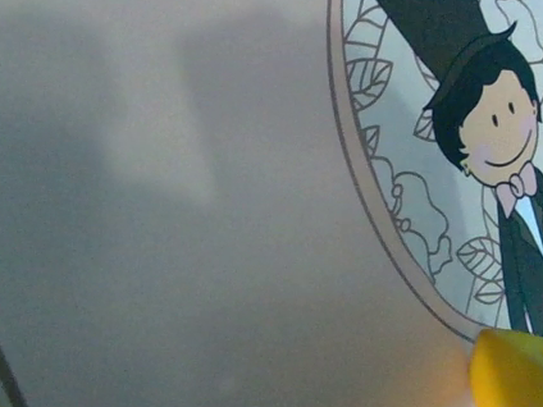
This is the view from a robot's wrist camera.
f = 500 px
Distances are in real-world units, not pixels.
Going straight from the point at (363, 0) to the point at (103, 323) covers 7.0 centimetres.
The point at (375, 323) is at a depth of 9.2 centimetres.
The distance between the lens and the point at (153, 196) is 7.1 centimetres.
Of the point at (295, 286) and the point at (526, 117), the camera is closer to the point at (295, 286).
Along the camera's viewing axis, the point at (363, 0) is 9.0 centimetres out.
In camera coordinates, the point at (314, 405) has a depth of 8.5 centimetres.
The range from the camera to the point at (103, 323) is 6.8 centimetres.
